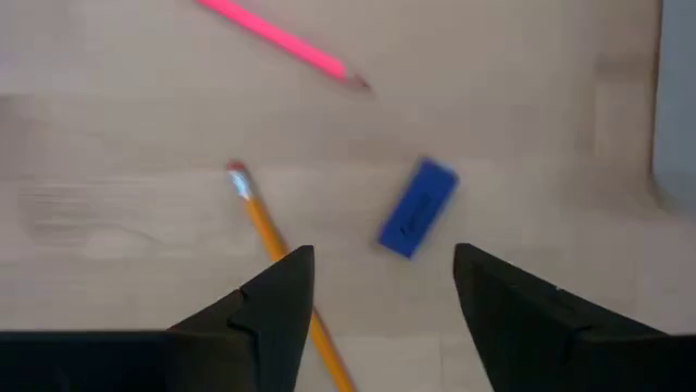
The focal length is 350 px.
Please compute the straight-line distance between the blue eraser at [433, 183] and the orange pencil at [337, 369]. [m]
0.115 meters.
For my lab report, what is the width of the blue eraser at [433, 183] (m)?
0.020 meters.
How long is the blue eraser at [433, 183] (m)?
0.050 meters.
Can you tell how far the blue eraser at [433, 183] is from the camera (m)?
0.178 meters.
